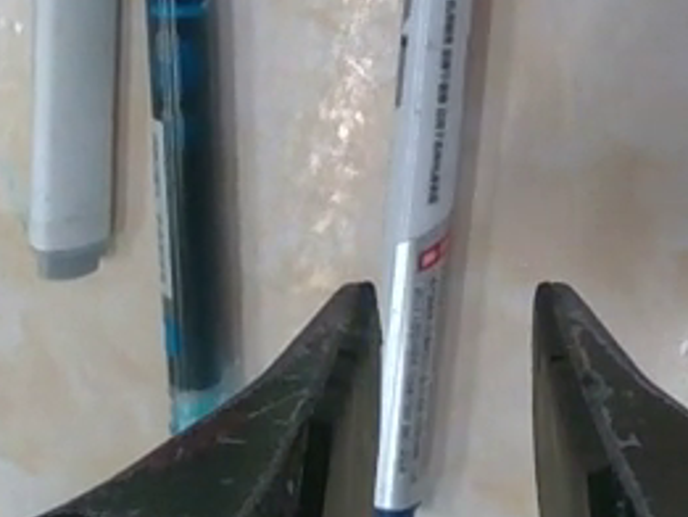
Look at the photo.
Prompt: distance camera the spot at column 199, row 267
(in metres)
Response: It's roughly 0.192 metres from the lens.

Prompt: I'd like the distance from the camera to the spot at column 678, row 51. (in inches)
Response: Approximately 6.3 inches.

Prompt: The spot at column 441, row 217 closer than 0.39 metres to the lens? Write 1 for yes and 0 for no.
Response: 1

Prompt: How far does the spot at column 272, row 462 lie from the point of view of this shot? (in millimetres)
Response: That's 89 millimetres.

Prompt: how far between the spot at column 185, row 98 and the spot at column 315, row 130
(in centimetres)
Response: Around 2.1 centimetres, point to point.

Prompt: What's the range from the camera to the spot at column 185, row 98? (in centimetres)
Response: Close to 18.1 centimetres.

